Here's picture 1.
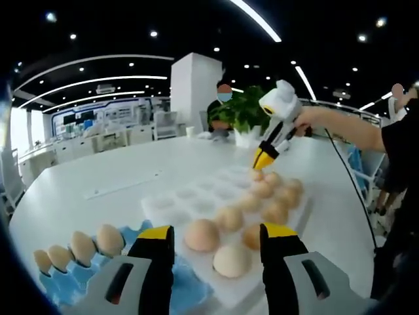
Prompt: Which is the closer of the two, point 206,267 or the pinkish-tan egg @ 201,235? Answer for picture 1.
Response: point 206,267

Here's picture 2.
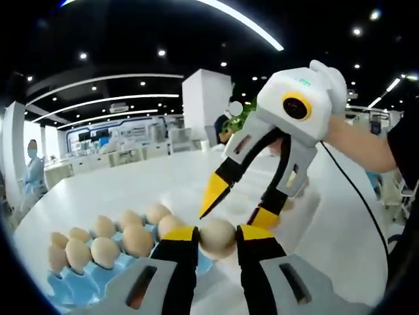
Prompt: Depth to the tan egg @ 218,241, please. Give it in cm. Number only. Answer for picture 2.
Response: 9.6

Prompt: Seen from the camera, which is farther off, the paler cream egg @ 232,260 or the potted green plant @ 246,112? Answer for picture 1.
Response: potted green plant

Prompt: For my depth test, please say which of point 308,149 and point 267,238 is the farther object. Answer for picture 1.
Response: point 308,149

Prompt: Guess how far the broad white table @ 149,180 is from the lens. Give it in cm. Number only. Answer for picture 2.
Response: 48.4

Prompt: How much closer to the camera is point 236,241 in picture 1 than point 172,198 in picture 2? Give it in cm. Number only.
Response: 11.5

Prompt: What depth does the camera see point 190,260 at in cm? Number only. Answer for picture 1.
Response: 12.2

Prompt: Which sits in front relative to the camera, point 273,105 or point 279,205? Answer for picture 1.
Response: point 279,205

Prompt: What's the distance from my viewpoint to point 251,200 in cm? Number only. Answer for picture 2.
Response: 24.4

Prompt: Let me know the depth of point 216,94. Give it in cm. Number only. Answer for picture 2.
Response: 346.2

